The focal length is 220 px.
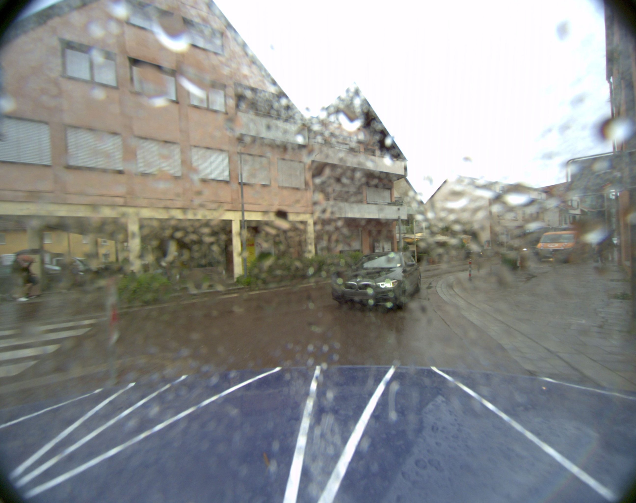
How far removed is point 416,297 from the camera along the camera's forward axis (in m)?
7.83

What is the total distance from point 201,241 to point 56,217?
706cm

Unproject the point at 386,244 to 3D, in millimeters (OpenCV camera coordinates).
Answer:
(5703, -832, 18836)

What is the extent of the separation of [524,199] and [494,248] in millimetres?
7895

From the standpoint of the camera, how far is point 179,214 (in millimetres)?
9801

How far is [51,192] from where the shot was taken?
26.1 feet

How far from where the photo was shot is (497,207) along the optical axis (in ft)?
88.7

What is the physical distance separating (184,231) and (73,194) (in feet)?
19.2

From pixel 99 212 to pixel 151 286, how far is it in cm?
402

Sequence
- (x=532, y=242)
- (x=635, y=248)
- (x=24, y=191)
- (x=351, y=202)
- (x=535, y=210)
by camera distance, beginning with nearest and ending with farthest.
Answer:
(x=635, y=248) → (x=24, y=191) → (x=351, y=202) → (x=532, y=242) → (x=535, y=210)

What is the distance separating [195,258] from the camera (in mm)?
14916

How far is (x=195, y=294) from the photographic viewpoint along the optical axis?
8801mm

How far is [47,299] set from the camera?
9038mm

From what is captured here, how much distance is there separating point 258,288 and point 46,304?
737 centimetres

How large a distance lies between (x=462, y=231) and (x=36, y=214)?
34.3 meters

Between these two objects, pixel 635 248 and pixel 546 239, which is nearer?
pixel 635 248

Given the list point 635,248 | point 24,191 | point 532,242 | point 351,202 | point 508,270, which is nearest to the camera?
point 635,248

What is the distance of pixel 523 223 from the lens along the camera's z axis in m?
30.0

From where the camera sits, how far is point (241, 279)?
10.3 metres

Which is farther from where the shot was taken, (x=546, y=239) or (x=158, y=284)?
(x=546, y=239)

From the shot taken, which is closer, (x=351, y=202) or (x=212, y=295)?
(x=212, y=295)

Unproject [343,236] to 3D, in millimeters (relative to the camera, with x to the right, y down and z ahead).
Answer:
(1811, -1354, 16990)

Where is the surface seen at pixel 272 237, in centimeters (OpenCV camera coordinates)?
(-301, -108, 1432)
